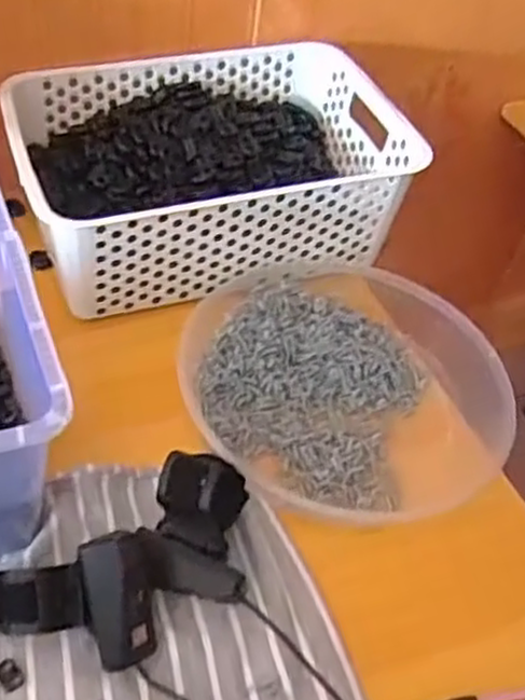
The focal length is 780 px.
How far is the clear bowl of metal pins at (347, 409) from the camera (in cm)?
57.1
